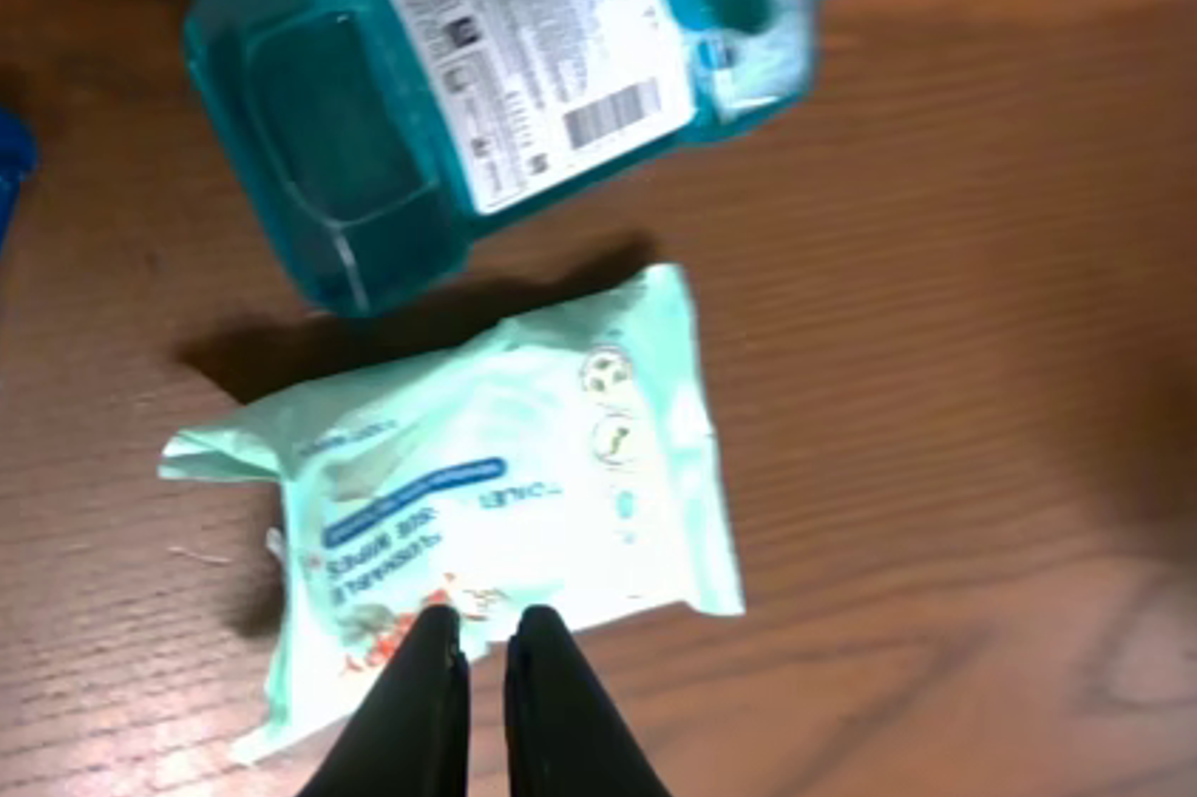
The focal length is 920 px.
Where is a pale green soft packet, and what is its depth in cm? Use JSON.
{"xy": [494, 466], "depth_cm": 20.5}
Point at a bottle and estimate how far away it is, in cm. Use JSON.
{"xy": [452, 63], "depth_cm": 18.3}
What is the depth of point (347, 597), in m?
0.195
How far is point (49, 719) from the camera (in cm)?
20.2
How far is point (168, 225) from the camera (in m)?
0.204
